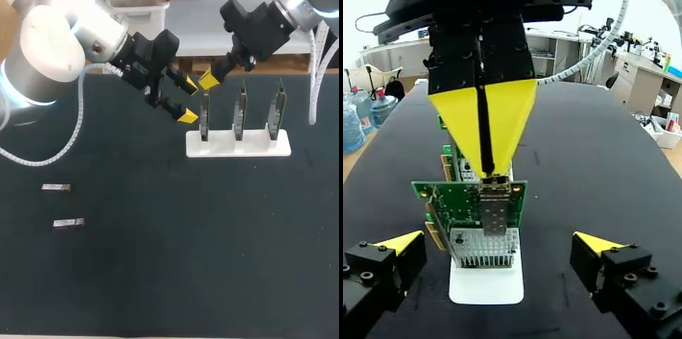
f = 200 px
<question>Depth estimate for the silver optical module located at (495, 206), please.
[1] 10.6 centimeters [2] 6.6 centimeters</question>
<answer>[1] 10.6 centimeters</answer>
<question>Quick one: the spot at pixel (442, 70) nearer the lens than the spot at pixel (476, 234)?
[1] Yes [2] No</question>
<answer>[1] Yes</answer>
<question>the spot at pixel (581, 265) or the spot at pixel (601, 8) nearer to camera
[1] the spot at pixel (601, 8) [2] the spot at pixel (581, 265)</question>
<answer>[2] the spot at pixel (581, 265)</answer>
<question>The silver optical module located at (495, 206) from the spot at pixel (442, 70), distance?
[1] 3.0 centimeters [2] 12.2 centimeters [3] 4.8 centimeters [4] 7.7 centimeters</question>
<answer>[4] 7.7 centimeters</answer>
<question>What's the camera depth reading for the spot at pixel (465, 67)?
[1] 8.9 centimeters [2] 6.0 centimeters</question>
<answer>[1] 8.9 centimeters</answer>
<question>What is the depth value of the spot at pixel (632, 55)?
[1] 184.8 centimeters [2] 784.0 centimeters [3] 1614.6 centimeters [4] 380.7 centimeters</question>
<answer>[1] 184.8 centimeters</answer>
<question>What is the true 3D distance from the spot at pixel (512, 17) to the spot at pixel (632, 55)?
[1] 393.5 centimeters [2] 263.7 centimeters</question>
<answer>[2] 263.7 centimeters</answer>
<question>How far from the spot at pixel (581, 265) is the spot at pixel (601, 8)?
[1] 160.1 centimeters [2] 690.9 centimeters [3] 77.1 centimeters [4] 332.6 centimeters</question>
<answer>[4] 332.6 centimeters</answer>
